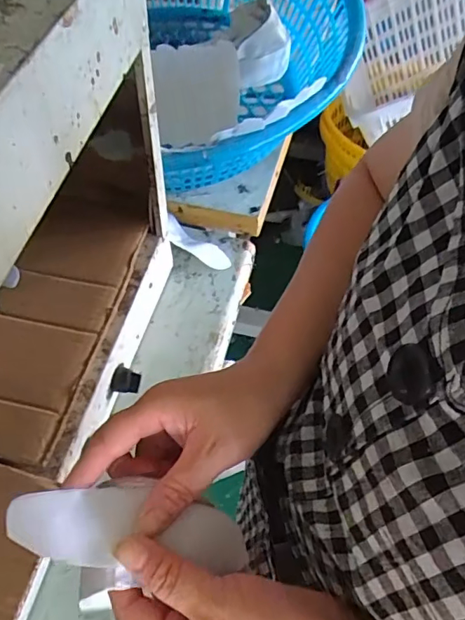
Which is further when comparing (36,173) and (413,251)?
(36,173)

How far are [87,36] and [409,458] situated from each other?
0.32 m

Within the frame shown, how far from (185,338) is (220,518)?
36.0 centimetres

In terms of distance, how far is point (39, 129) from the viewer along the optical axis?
30.3 cm

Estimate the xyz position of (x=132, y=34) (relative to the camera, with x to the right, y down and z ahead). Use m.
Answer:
(-0.078, -0.213, 0.406)

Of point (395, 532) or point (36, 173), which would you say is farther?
point (36, 173)

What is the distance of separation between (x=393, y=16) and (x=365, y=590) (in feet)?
4.88

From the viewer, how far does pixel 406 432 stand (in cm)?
19.7

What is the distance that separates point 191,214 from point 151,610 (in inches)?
22.67

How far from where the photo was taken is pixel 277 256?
1642 mm

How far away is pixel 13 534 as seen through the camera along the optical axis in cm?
26.5

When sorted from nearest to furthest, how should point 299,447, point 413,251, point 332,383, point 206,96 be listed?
point 413,251, point 332,383, point 299,447, point 206,96

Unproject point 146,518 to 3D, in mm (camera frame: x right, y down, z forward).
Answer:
(-46, 113, 258)

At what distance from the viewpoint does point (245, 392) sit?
0.29 metres

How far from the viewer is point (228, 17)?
0.86 m

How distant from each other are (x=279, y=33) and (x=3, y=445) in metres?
0.66

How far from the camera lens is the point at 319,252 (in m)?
0.38

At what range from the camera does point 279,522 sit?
337 mm

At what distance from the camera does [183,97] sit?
34.28 inches

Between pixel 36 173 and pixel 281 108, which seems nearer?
pixel 36 173

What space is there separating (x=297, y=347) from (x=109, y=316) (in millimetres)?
278

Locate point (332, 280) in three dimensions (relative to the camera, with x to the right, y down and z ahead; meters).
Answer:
(0.073, -0.020, 0.366)

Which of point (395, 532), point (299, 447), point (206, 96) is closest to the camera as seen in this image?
point (395, 532)
